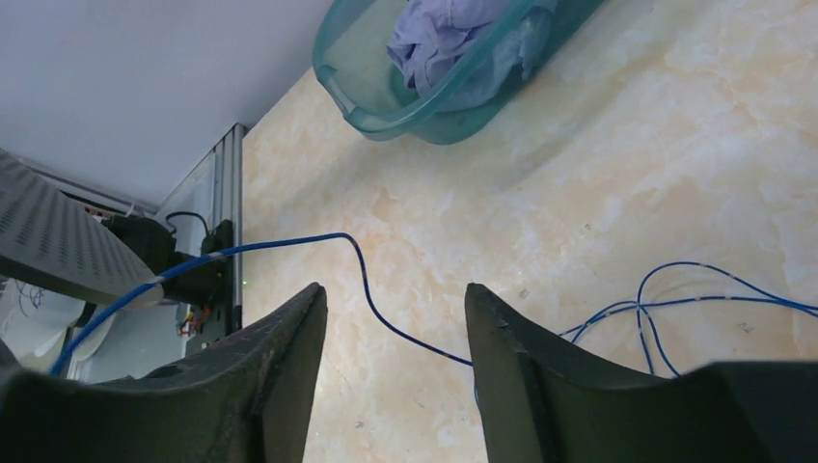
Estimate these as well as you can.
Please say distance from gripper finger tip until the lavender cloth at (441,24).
268 mm
